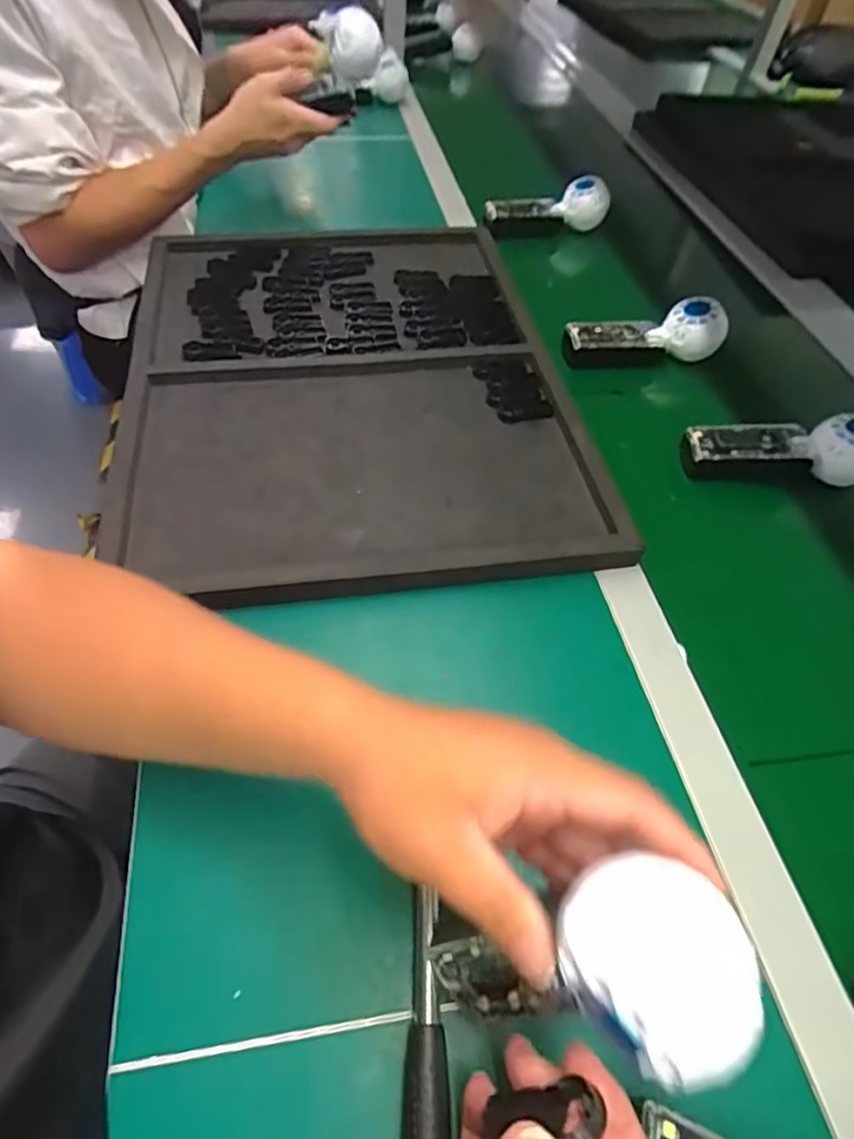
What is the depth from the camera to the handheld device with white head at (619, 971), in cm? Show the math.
Opposite edges: (440, 945), (743, 1072)
Physical span parallel to the image plane ≈ 14.0 cm
Span in the image = √((743 − 440)² + (1072 − 945)²) = 329 px
Focal length ≈ 610 px
Depth = focal length × physical span ÷ span in the image = 610 × 14.0 ÷ 329 = 26.0 cm
